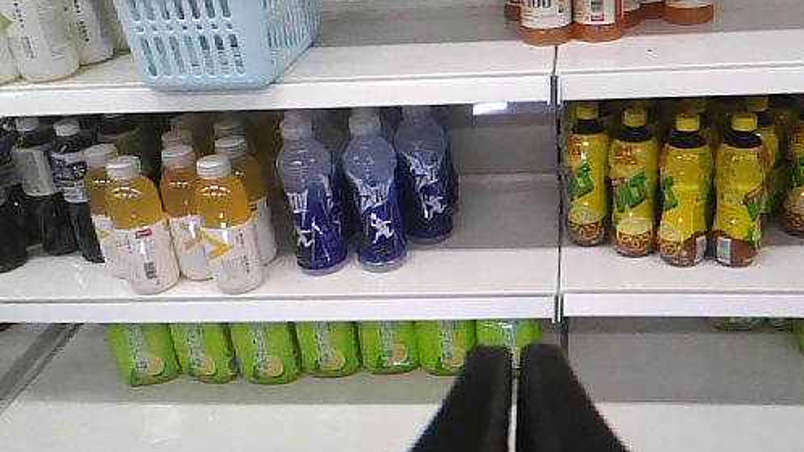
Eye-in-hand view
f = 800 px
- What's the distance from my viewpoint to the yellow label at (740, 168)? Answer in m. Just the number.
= 0.994
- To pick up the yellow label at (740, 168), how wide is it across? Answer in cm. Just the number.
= 5.7
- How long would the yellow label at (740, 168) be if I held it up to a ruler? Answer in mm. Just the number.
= 118
